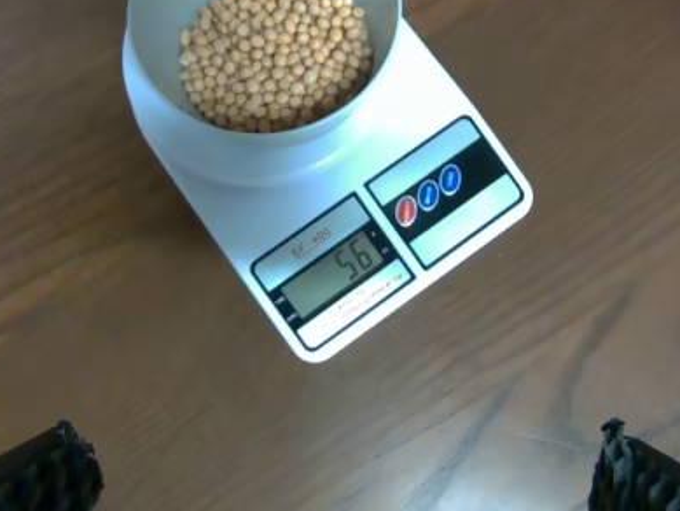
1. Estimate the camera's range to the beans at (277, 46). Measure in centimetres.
~28.2 centimetres
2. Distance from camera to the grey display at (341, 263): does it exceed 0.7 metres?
no
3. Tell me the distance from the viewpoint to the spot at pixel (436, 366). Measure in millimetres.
~302 millimetres
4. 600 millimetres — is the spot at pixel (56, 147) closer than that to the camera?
yes
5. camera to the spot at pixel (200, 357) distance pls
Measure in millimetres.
~306 millimetres
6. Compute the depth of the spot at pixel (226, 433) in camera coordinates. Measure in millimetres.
~299 millimetres
